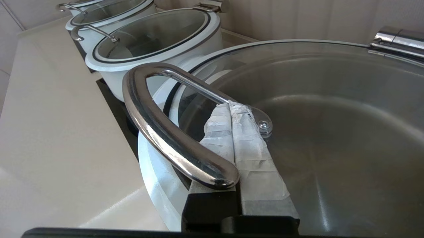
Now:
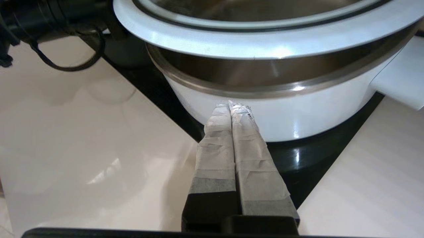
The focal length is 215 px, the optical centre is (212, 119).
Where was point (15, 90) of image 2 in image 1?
[29, 152]
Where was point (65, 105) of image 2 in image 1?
[71, 187]
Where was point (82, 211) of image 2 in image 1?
out of view
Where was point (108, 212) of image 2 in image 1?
out of view
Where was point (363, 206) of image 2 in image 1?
out of view
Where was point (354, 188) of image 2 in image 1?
out of view
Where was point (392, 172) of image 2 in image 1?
out of view
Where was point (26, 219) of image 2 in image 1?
out of view
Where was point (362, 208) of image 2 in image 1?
out of view
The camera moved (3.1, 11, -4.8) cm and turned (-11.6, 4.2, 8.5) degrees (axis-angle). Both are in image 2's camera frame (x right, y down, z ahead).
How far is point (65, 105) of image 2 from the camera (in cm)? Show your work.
Same point in image 1: (71, 187)
Lens distortion: small
With the camera's turn undone = (71, 187) rotated by (11.6, -4.2, -8.5) degrees = (64, 165)
Disparity in y = 165 − 105 = 60 px
Pixels from centre = 165 − 119 = 46 px
Depth = (focal length × move down − pixels from centre × move ahead) / disparity = (215 × 11 − 46 × (-4.8)) / 60 = (2365 − (-220.8)) / 60 = 2585.8 / 60 = 43.1 cm
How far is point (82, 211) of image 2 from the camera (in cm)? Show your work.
Same point in image 1: out of view, so can't triangulate
Estimated depth ≈ 28.8 cm
